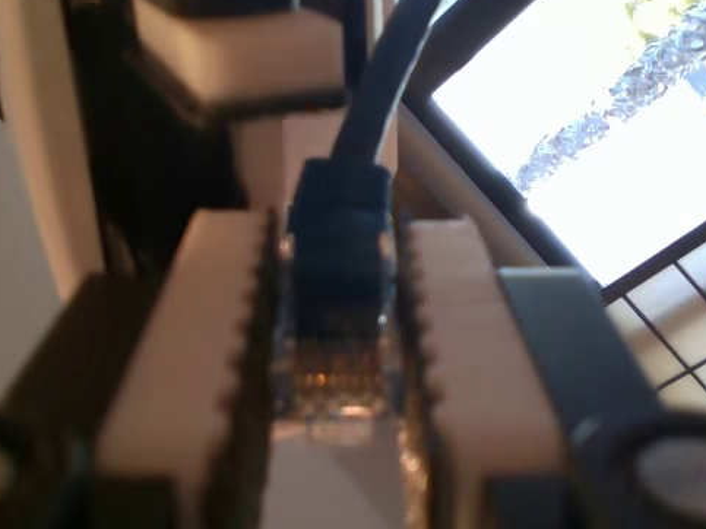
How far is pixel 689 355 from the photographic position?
2.305m

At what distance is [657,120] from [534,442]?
2545mm

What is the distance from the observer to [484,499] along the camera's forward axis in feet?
0.239

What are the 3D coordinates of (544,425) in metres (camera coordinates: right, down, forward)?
(0.017, 0.014, 0.079)

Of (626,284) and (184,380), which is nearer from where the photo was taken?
(184,380)

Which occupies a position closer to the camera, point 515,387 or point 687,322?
point 515,387

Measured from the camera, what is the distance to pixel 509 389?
0.276 ft

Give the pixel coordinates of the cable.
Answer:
[399, 48]

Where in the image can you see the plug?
[335,376]

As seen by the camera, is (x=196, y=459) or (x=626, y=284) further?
(x=626, y=284)

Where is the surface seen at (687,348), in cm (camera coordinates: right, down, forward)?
(85.8, 21.5, 230.7)

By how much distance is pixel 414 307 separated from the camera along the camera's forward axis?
10.0 centimetres

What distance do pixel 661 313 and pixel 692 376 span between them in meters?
0.175

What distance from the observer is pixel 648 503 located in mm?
71

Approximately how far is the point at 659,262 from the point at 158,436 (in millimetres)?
2364

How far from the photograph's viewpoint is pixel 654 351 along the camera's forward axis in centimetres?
235.1

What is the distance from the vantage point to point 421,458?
77 mm

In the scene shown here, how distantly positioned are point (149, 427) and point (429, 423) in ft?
0.082

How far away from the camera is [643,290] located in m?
2.335
